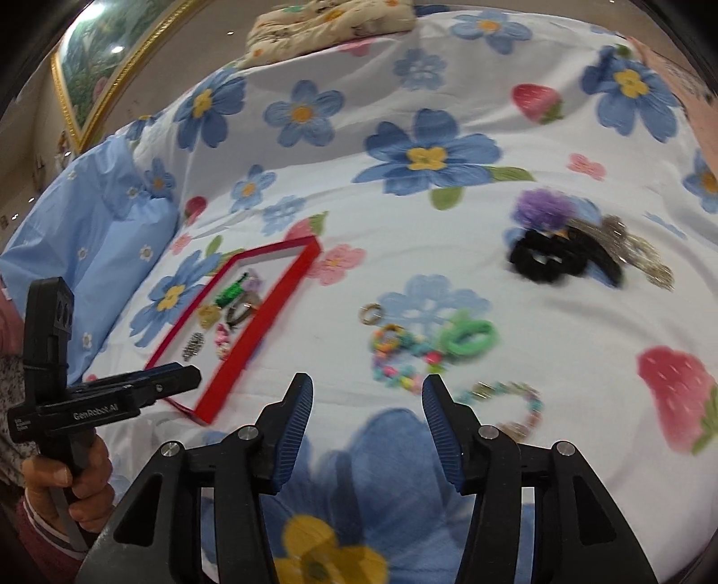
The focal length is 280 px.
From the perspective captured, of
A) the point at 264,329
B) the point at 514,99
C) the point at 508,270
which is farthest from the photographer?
the point at 514,99

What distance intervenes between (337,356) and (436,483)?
146 millimetres

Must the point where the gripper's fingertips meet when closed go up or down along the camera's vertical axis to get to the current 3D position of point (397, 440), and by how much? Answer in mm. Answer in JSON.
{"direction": "down", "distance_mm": 50}

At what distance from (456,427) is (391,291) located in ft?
0.701

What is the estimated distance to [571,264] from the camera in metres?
0.200

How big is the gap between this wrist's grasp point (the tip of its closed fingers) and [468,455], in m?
0.067

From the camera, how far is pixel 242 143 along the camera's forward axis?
0.544 metres

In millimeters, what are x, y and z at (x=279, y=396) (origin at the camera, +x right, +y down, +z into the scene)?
(-76, 78, 230)

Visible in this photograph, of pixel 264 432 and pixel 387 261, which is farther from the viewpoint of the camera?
pixel 387 261

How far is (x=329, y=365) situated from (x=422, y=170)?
39.3cm

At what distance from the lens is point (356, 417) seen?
194 mm

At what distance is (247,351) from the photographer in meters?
0.279

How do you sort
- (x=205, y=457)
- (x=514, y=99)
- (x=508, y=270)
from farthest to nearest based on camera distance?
(x=514, y=99)
(x=508, y=270)
(x=205, y=457)

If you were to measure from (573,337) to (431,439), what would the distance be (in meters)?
0.139

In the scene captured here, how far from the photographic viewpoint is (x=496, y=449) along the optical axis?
6.7 centimetres

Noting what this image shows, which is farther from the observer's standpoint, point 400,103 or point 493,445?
point 400,103

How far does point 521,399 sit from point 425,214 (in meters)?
0.276

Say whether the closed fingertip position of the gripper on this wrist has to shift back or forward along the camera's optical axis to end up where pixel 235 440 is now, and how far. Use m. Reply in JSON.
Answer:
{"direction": "back", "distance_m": 0.059}

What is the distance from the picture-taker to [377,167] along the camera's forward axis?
1.649 feet

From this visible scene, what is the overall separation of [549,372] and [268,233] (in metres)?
0.539

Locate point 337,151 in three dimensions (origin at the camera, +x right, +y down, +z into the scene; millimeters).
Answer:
(-60, -344, 535)

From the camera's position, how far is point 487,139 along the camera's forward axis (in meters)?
0.431

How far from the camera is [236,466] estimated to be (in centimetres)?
6.0

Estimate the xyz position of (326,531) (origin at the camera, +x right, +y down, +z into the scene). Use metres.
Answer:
(-0.024, 0.140, 0.131)

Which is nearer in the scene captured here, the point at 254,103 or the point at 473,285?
the point at 473,285

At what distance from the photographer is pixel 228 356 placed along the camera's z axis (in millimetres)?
256

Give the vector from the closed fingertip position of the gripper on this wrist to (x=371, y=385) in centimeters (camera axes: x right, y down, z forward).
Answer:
(0.4, 2.4, 8.4)
